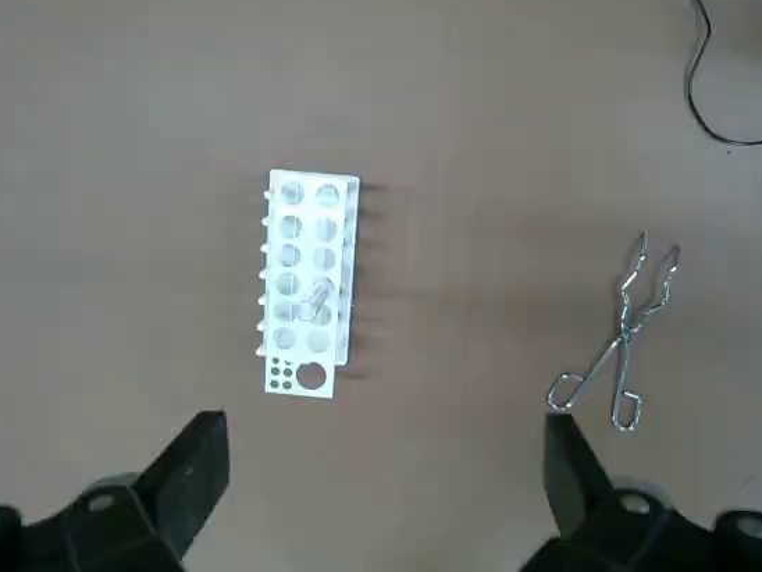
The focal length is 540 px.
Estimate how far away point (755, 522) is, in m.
0.089
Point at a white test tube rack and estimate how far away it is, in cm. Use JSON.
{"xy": [307, 284], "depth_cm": 52.8}
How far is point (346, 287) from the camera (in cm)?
61.3
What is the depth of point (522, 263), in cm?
61.6
